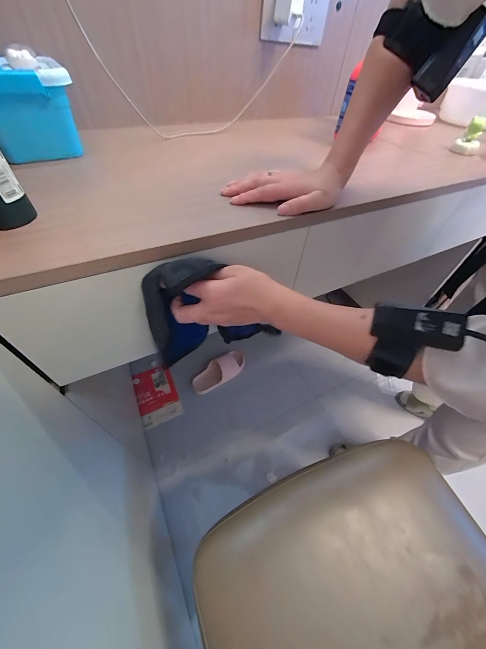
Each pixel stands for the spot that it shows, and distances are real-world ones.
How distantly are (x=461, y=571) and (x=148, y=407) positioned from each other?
0.90m

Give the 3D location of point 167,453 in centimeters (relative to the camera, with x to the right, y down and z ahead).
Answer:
(-26.2, 44.8, 85.1)

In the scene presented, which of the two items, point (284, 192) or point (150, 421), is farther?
point (150, 421)

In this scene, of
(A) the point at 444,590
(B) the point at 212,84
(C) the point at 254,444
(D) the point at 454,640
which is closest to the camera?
(D) the point at 454,640

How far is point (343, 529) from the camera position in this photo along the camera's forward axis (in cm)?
40.2

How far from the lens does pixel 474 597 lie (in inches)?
13.63

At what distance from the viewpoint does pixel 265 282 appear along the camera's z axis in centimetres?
28.8

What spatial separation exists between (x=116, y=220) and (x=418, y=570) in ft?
2.12

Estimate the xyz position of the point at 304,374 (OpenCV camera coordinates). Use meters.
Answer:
(0.261, 0.212, 1.034)

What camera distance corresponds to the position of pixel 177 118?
0.58 m

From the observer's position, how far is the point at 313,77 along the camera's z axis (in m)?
0.67

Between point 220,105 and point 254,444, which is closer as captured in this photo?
point 220,105

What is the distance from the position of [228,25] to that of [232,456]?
3.759 ft

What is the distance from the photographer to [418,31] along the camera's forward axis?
262 millimetres

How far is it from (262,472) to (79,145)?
38.34 inches

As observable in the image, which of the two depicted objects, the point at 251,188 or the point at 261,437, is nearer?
the point at 251,188

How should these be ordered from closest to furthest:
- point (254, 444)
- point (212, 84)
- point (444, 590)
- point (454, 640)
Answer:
point (454, 640), point (444, 590), point (212, 84), point (254, 444)

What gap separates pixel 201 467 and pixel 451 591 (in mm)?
656

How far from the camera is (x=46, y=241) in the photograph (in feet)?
0.86

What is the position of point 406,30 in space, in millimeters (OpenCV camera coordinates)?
(178, -318, 266)

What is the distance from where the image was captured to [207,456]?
2.788 ft

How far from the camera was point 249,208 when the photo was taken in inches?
13.08

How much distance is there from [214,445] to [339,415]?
48.3 cm
